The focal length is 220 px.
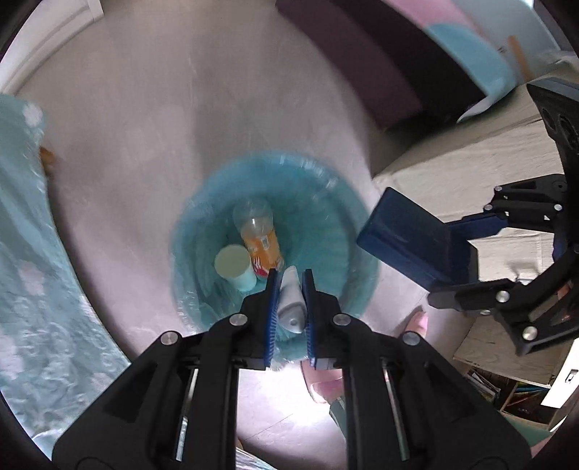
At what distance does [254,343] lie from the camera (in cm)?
6.7

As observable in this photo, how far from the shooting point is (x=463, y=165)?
0.307 m

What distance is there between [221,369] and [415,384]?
0.056m

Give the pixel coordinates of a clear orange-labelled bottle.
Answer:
(259, 235)

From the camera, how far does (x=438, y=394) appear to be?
4.3 centimetres

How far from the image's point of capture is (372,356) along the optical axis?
0.181 ft

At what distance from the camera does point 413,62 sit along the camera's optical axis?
0.345 meters

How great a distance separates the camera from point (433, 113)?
0.418 m

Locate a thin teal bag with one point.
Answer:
(326, 203)

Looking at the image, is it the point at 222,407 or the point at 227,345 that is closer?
the point at 222,407

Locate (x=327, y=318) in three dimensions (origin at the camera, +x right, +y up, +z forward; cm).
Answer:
(1.4, -3.3, 8.0)

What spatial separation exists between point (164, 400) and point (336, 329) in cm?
6.0

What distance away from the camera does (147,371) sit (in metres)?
0.049

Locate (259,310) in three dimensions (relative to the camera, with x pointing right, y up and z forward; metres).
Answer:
(-0.012, -0.031, 0.084)

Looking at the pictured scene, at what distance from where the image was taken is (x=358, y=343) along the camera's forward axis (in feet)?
0.200

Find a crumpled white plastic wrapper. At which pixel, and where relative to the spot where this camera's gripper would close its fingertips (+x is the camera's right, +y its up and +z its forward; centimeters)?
(291,307), offset (0.1, 0.2, -3.7)

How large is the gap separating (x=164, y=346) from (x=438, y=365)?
89 millimetres
